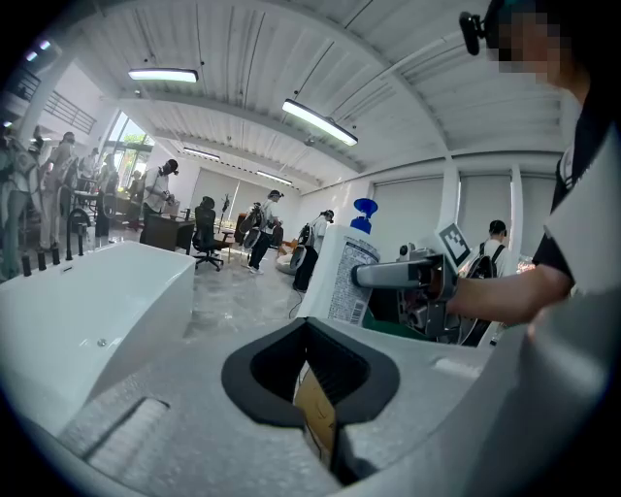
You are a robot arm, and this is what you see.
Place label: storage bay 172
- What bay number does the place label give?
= Bay 172
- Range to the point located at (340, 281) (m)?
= 0.16
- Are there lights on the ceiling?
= Yes, there are long, bright lights on the ceiling.
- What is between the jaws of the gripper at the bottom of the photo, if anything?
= Something flat and tan or yellowish shows in the gap between the black jaws, but it isn't clear whether they are gripping it.
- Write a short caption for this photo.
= A fisheye view from a gripper shows a bright room with a white bathtub and several people wearing headgear and backpacks.
